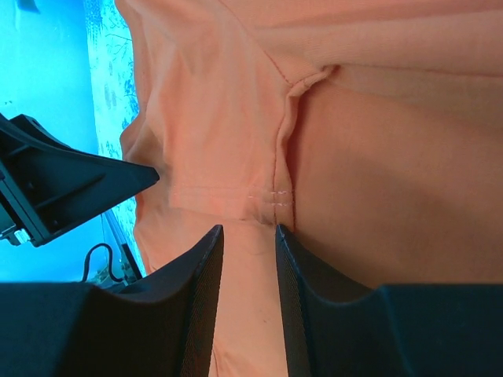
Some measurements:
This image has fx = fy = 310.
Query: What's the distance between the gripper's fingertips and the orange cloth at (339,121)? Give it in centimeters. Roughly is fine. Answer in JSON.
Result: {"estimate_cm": 7}
